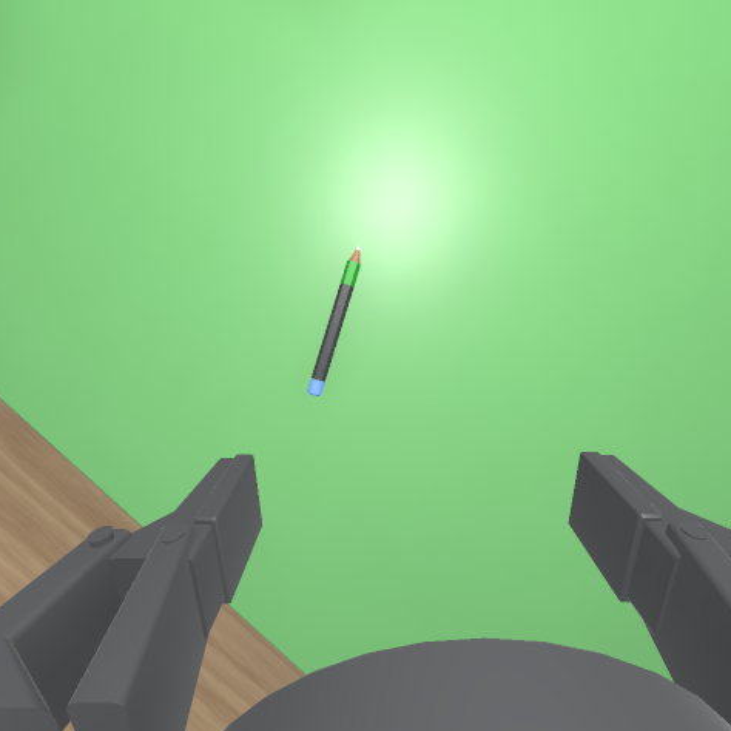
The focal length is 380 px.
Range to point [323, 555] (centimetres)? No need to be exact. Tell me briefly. The distance between the lens and point [323, 555] is 23 centimetres.
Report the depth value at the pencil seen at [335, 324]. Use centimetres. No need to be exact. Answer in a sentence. From where the picture was taken, the pencil seen at [335, 324] is about 22 centimetres away.
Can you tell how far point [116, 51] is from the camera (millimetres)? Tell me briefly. Measured from the camera, point [116, 51] is 224 millimetres away.
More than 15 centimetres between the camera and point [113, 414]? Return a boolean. True
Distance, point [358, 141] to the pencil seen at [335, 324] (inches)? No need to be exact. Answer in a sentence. The segment joining point [358, 141] and the pencil seen at [335, 324] has a length of 5 inches.
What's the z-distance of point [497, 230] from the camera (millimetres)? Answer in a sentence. Relative to the camera, point [497, 230] sits at a depth of 235 millimetres.
